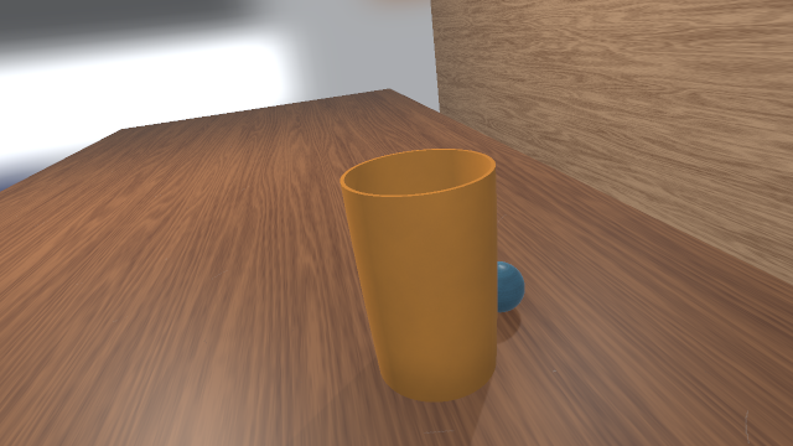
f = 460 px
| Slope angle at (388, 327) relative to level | 87 degrees |
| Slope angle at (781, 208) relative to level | 90 degrees |
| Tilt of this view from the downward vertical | 67 degrees |
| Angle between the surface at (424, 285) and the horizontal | 88 degrees |
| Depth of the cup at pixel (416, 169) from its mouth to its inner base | 5.5 inches |
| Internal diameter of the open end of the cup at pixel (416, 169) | 3.6 inches |
